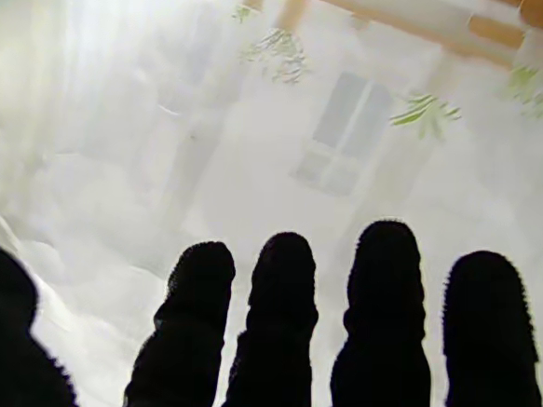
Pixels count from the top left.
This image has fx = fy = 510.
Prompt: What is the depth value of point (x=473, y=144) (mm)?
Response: Depth: 615 mm.

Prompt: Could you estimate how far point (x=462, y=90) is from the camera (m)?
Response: The camera is 0.618 m from point (x=462, y=90).

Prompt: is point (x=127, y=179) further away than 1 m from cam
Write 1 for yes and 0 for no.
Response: 0

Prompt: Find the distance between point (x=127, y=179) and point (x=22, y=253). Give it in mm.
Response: Best guess: 263 mm.

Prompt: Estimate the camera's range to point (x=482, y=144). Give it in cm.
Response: The camera is 61.2 cm from point (x=482, y=144).

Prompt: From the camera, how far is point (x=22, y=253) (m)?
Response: It's about 0.867 m away.

